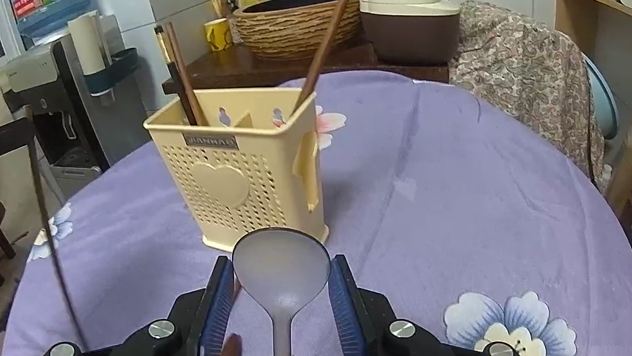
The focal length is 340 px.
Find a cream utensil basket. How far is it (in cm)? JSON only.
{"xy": [245, 173], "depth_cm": 26.1}
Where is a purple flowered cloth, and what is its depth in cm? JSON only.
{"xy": [459, 214], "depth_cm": 32.3}
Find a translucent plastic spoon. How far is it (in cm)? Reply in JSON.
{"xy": [281, 267], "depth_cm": 12.4}
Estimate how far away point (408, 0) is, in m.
0.589
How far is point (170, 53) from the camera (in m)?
0.303
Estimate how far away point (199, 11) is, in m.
1.075
